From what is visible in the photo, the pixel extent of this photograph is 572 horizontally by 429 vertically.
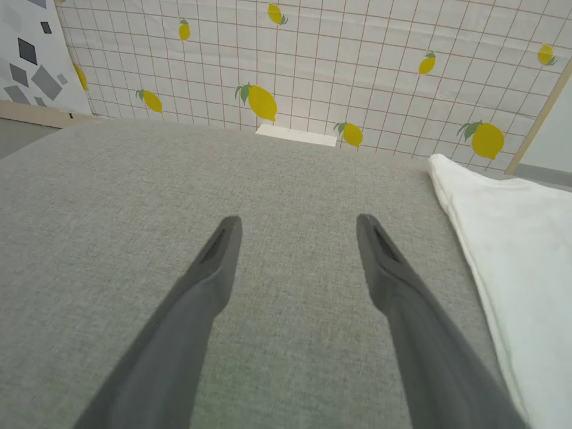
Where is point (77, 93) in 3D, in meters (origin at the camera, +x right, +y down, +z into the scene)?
(-0.664, -0.387, 0.899)

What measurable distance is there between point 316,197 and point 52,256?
175mm

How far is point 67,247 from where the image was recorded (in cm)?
17.6

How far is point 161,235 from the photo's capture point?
18.6 centimetres

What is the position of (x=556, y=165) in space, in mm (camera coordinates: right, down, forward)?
(855, -155, 887)

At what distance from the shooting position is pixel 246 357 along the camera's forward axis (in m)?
0.13

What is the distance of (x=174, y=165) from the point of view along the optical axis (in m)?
0.25

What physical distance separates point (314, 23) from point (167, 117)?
51.1 centimetres

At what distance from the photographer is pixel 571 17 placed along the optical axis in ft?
1.74

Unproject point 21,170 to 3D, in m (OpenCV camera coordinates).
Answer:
(-0.231, -0.039, 0.247)

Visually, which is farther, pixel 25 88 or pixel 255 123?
pixel 25 88

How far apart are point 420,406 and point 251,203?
6.67 inches

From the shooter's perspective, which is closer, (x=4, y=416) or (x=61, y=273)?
(x=4, y=416)

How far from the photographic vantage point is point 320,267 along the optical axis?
172 millimetres

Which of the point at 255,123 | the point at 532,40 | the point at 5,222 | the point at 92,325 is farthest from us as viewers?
the point at 255,123

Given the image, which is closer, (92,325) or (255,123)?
(92,325)

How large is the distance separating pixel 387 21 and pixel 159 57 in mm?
583

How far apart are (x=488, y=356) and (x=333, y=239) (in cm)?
9.8

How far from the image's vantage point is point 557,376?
5.09 inches

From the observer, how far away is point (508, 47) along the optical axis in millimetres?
590

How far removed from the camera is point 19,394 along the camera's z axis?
0.12 m

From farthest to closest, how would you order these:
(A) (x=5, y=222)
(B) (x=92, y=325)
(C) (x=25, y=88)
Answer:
1. (C) (x=25, y=88)
2. (A) (x=5, y=222)
3. (B) (x=92, y=325)
